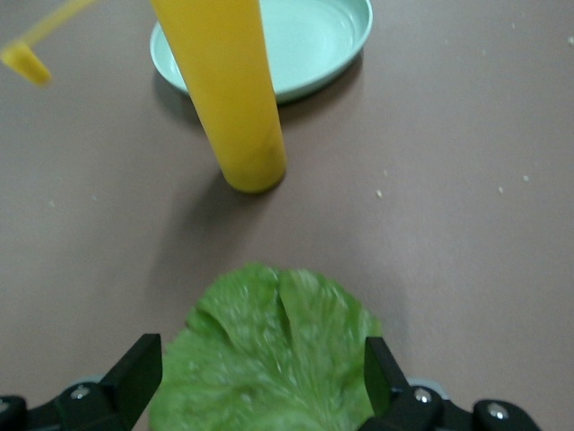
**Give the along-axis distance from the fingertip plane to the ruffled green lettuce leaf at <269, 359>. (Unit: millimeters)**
7 millimeters

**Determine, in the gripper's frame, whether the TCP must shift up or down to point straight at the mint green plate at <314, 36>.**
up

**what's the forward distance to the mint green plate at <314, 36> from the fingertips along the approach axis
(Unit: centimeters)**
17.8 centimeters

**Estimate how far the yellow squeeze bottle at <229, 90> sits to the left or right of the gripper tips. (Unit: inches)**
left: 0.7 inches

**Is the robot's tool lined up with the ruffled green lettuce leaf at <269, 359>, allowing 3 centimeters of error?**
yes

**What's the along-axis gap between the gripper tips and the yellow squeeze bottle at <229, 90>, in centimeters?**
2.2 centimeters

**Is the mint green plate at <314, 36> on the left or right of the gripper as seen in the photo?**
right

